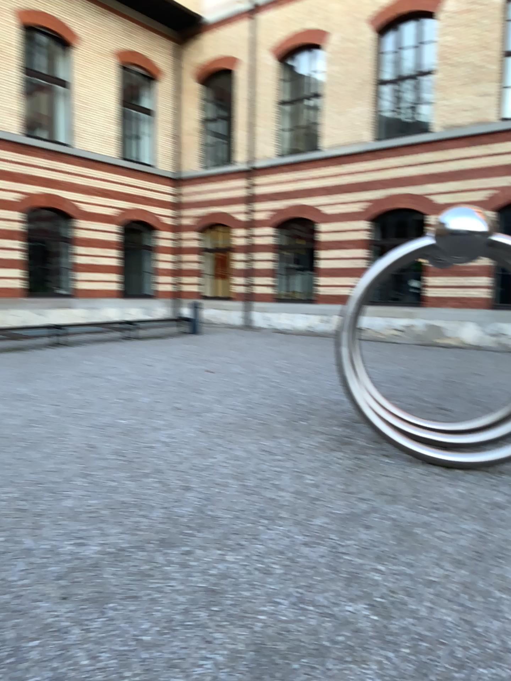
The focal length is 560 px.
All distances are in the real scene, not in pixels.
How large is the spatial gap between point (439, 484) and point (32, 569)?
9.68 ft

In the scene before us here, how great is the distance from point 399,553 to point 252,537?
0.86m

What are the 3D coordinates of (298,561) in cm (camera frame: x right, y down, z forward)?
(24, 127, 312)

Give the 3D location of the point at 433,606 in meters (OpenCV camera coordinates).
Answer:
(0.87, 1.32, 2.72)

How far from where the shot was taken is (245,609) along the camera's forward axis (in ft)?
8.76

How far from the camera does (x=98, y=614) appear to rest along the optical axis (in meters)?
2.60

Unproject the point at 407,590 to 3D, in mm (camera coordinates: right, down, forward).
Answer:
(774, 1305, 2848)

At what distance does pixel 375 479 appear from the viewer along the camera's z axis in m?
4.46

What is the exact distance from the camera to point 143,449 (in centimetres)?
494

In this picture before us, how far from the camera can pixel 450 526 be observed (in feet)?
11.8

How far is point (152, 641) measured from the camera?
2.43 metres

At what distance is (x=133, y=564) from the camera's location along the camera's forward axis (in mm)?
3039

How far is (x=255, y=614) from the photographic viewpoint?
2.64m

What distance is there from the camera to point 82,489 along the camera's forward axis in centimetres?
405
